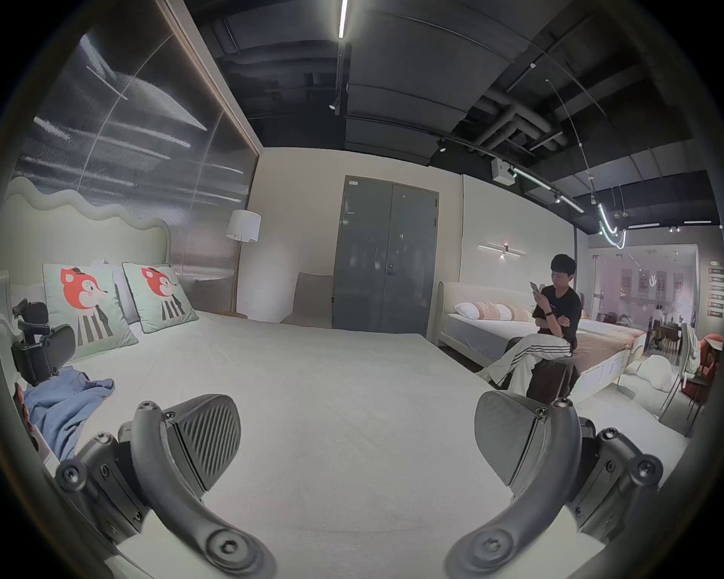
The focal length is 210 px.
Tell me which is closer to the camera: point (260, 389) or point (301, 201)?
point (260, 389)

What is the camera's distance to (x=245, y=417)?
38.7 cm

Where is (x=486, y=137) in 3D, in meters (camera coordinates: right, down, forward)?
(2.054, -2.535, 2.554)

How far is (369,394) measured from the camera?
0.591 metres

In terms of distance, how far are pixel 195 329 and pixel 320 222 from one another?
7.466 ft

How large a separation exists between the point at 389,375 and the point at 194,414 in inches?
28.08

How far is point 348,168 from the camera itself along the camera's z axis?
111.58 inches

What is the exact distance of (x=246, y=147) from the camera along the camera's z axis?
2.251 m

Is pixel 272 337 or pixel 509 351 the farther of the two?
pixel 509 351

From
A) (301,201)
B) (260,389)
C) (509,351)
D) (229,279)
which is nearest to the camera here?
(260,389)

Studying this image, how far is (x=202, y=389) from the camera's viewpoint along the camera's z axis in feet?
1.427

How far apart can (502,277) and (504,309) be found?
2.753 ft

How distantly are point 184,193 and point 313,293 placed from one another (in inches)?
63.15

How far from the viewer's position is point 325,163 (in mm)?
2790

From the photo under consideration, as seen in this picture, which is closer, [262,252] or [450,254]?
[262,252]

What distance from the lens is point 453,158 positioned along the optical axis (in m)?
3.026

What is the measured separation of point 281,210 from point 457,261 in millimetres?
2738

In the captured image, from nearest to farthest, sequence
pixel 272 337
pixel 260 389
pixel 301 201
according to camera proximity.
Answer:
pixel 260 389 → pixel 272 337 → pixel 301 201

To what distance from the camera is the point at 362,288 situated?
296.3 cm

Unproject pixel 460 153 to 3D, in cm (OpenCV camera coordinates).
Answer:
(174.0, -243.5, 303.7)

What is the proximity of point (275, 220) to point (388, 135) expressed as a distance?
6.368ft

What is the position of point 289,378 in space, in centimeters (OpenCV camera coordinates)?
(-23.0, 28.1, 62.4)

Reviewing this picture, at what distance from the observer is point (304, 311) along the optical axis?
6.757 feet
